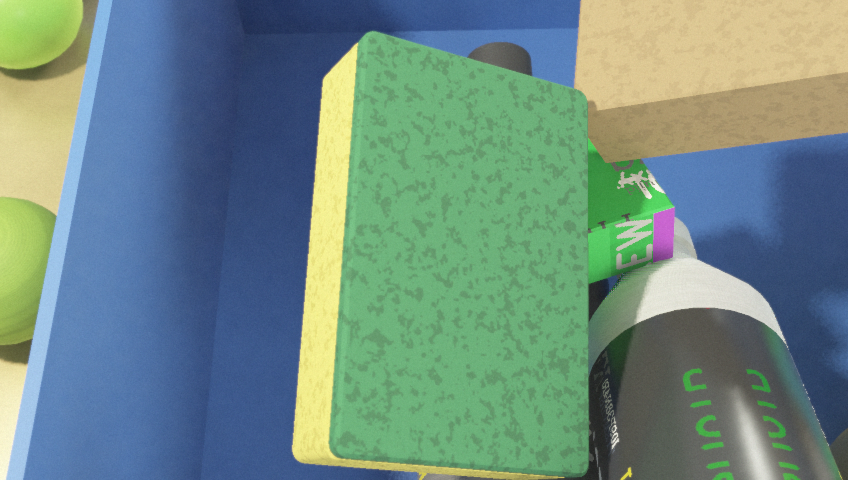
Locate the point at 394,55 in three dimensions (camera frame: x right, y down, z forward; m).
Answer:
(-0.008, -0.050, 0.265)

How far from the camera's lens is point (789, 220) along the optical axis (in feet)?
1.454

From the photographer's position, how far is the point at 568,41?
495 mm

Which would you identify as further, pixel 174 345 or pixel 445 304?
pixel 174 345

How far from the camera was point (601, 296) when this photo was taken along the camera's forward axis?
1.184 ft

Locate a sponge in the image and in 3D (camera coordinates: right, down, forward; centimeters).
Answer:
(446, 270), at (0.6, 0.8, 25.6)

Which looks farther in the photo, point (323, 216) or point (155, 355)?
point (155, 355)

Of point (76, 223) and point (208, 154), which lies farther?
point (208, 154)

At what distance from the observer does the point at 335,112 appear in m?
0.273

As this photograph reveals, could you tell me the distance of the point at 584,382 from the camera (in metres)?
0.268

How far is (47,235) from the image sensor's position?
395mm

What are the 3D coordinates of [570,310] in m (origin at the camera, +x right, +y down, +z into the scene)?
(0.041, 0.020, 0.272)

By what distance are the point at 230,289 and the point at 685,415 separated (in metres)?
0.234

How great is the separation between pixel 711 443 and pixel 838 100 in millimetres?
106

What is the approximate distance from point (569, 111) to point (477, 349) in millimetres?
80

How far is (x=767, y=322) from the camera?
0.295 metres

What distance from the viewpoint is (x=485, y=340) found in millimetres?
257

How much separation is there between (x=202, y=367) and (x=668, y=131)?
0.210 m
